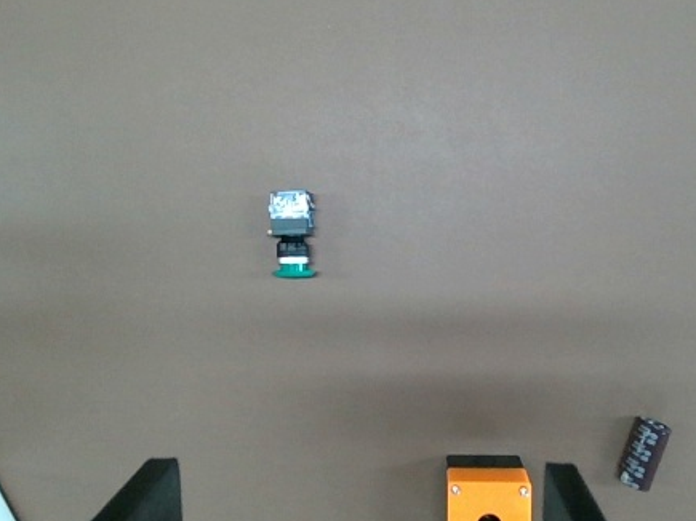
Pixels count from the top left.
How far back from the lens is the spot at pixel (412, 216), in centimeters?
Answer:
roughly 58 cm
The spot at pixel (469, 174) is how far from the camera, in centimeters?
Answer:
roughly 56 cm
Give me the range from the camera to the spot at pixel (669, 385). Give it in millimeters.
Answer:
roughly 556 mm
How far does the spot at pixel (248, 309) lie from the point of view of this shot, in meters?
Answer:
roughly 0.60 m
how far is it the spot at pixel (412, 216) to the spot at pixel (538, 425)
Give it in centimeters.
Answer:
roughly 23 cm
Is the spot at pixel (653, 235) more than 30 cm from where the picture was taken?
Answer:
yes
